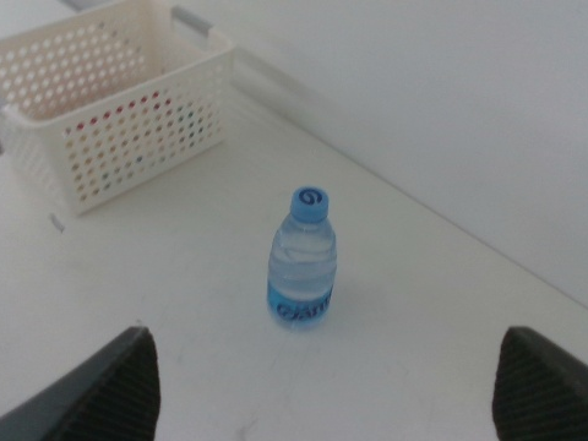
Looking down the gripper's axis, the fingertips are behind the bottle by 33.2 centimeters.
